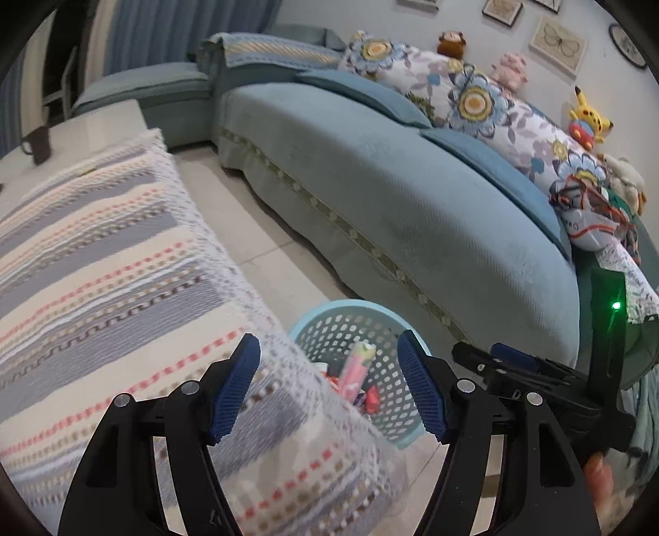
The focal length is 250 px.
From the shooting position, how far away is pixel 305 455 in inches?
5.80

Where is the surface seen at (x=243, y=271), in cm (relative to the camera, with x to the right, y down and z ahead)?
(-25.8, -0.4, 72.9)

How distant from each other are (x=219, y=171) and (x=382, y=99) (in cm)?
77.3

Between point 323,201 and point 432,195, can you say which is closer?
point 432,195

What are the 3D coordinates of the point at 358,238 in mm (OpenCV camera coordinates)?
(75, -91, 667)

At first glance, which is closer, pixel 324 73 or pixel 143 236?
pixel 143 236

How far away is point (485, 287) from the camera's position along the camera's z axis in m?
0.470

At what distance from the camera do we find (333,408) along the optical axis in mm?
181

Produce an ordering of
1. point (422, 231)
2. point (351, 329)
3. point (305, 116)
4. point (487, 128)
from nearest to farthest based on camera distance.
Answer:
1. point (351, 329)
2. point (422, 231)
3. point (305, 116)
4. point (487, 128)

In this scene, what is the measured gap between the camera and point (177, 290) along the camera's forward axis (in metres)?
0.201

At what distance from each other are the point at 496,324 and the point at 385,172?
0.430 m

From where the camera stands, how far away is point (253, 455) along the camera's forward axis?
0.137 metres

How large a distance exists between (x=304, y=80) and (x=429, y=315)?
112.4 centimetres

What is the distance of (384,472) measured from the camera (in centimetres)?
15.3

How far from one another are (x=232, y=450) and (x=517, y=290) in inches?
21.57

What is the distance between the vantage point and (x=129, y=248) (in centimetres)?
20.9

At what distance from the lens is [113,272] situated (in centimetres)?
18.5

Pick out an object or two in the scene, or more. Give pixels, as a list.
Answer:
- table [103, 264]
